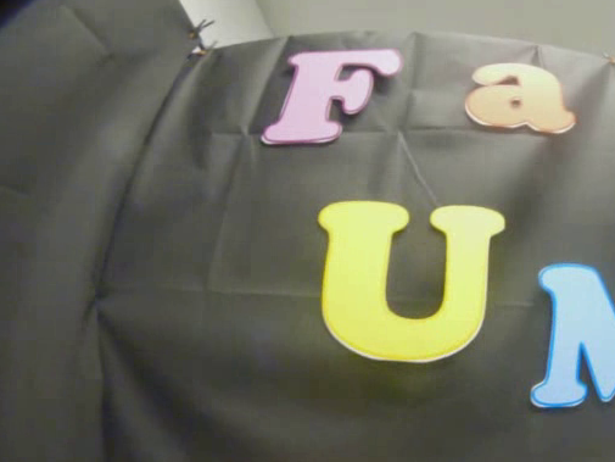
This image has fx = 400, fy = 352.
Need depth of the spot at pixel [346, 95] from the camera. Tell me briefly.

That's 36.7 in.

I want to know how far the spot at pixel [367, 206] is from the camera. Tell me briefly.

I'd estimate 30.8 in.

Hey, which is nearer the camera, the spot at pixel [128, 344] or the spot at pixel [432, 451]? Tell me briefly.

Closer: the spot at pixel [432, 451]

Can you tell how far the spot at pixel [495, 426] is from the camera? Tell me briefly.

It's 22.6 in away.

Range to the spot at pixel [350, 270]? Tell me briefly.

Approximately 29.2 in.

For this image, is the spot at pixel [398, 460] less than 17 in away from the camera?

no

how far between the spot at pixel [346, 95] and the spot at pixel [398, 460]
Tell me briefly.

Estimated: 36.8 in.

